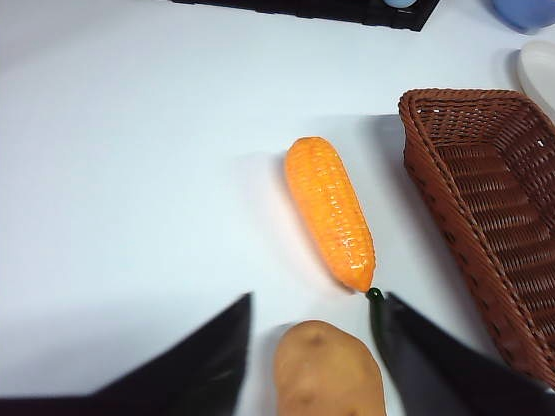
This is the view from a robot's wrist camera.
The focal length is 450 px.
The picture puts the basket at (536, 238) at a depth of 44.7 cm.
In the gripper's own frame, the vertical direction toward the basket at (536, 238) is down.
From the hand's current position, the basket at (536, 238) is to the right.
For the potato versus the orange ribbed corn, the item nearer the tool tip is the potato.
